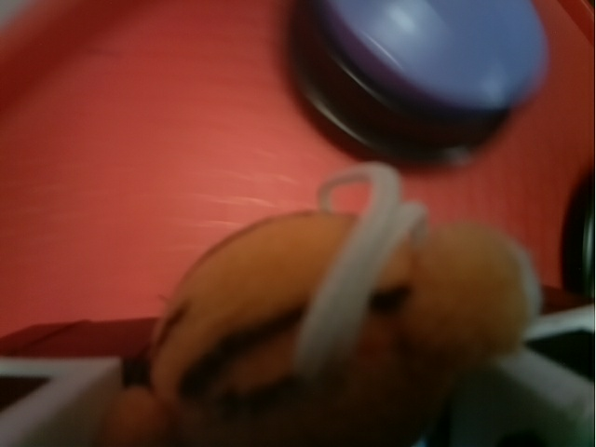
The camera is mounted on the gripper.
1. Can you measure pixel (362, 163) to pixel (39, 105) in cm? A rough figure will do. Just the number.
12
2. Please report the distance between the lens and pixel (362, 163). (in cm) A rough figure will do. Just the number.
11
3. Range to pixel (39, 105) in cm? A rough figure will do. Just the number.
11
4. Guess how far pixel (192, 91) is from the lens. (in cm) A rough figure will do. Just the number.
11
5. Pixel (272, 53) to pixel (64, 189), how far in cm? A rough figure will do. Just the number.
9
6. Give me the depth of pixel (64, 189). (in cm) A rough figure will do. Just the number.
10
